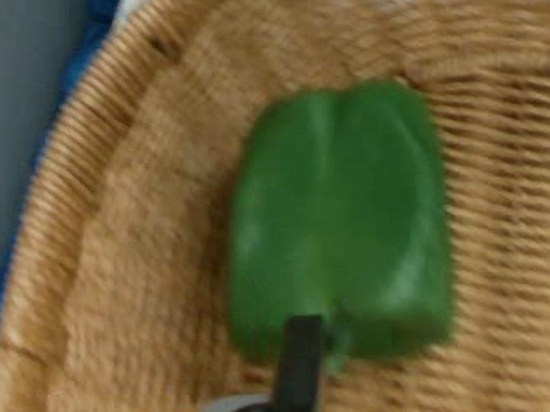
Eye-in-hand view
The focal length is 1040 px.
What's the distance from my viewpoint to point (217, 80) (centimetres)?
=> Point (217, 80) sits about 33.3 centimetres away.
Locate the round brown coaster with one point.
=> I can't answer that: there isn't a round brown coaster in the photo.
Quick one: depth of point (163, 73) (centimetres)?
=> Point (163, 73) sits about 31.9 centimetres away.
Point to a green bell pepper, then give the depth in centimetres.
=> (338, 220), 28.2 centimetres
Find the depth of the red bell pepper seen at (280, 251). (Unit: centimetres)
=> I'd need a view that shows the red bell pepper, and this one doesn't.
